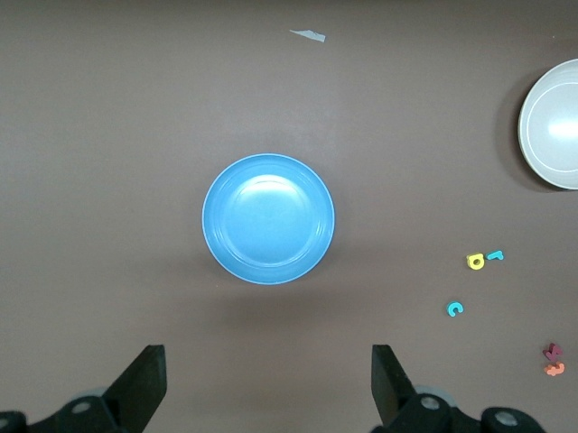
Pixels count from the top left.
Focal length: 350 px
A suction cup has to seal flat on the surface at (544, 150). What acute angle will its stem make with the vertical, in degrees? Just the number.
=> 1
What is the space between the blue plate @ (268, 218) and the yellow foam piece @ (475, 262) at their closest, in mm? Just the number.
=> 226
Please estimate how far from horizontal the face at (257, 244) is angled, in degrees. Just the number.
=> 2
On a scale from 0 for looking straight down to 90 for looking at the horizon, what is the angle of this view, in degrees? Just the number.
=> 5
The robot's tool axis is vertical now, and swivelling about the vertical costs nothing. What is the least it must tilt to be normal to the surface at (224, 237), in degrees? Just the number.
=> 23
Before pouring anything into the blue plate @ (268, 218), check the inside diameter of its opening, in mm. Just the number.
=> 186
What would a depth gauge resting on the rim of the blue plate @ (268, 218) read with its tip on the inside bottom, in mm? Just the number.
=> 17
